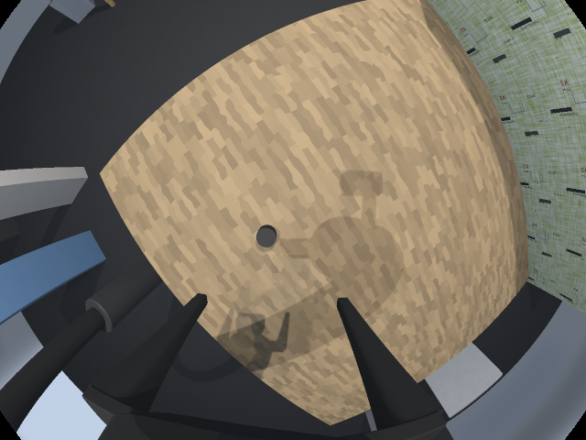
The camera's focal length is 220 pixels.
(1) The spot at pixel (433,207), left or right of the fingertips, and how much (mm)?
Solution: The left-right offset of the spot at pixel (433,207) with respect to the end effector is 251 mm to the right.
(2) Should the TCP slide left or right to align with the cap at (266,236)?
Solution: In the photo, the cap at (266,236) is found to the left of the gripper.
(3) What distance lies between the spot at pixel (126,145) and the tips of the gripper (mm)?
Solution: Right now, the spot at pixel (126,145) is 348 mm from the gripper tips.
(4) Quick one: gripper-relative move to the spot at pixel (137,214), all three components (mm)?
Solution: From the current fingertip position, the spot at pixel (137,214) is reached by moving 238 mm to the left, 28 mm up and 186 mm forward.
